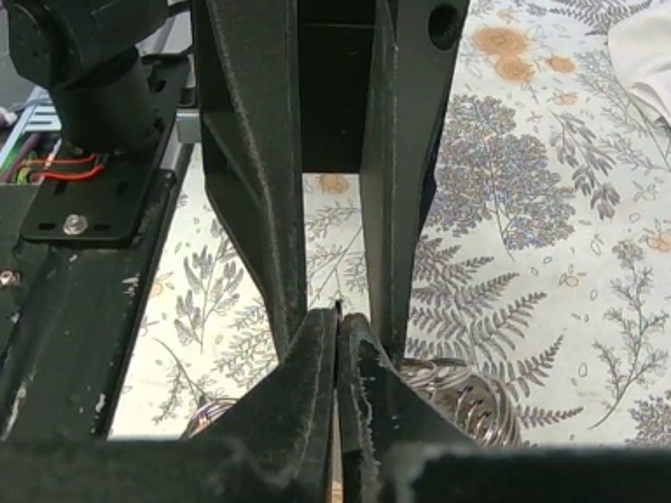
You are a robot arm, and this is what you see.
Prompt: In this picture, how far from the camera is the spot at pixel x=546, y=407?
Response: 336 millimeters.

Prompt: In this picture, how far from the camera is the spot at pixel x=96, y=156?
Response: 452 millimeters.

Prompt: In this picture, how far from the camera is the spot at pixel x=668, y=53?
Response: 507 millimeters.

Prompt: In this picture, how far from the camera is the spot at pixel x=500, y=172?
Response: 448 millimeters.

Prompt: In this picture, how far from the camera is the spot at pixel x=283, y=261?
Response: 150 millimeters.

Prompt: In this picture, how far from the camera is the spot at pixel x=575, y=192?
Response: 433 millimeters.

